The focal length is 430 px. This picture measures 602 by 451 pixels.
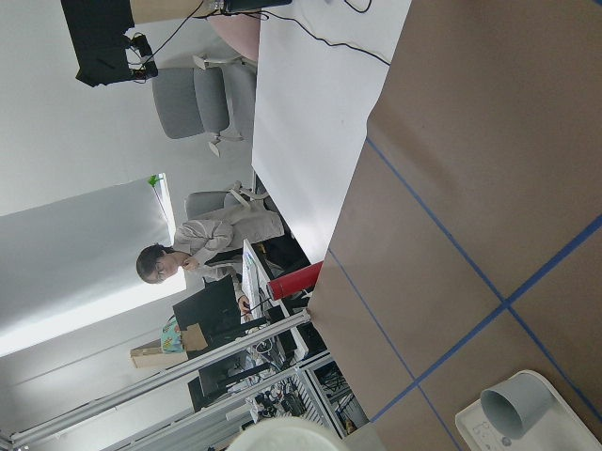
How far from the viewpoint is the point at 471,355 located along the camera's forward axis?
2.597 ft

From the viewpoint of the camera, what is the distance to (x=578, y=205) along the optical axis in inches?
20.61

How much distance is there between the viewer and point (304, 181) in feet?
4.752

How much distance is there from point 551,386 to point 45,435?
126.4 centimetres

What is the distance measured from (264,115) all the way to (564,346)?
1224mm

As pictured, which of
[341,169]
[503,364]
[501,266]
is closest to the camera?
[501,266]

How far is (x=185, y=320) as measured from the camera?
2119 mm

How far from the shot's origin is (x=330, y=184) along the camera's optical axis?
128.8 cm

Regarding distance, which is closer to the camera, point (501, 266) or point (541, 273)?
point (541, 273)

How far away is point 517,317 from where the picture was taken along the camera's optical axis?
66.4 cm

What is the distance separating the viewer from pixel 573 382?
610 millimetres

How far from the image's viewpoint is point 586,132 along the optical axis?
1.602 feet

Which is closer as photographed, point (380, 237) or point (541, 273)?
point (541, 273)

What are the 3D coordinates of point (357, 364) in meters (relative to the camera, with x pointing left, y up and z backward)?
(-0.161, -0.406, -1.260)

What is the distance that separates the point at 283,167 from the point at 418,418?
918 millimetres

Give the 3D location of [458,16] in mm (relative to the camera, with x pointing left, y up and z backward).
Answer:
(-212, 282, -589)

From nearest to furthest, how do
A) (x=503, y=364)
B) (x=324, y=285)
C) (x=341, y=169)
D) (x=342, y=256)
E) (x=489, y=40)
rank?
(x=489, y=40) < (x=503, y=364) < (x=342, y=256) < (x=341, y=169) < (x=324, y=285)

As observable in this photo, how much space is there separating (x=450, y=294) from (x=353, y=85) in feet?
1.774

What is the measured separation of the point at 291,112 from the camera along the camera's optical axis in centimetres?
137.5

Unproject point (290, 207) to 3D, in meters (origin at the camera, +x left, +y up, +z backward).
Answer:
(0.045, 0.063, -1.629)

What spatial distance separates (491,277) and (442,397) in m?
0.370

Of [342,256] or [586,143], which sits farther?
[342,256]

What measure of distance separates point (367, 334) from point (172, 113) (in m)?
2.130
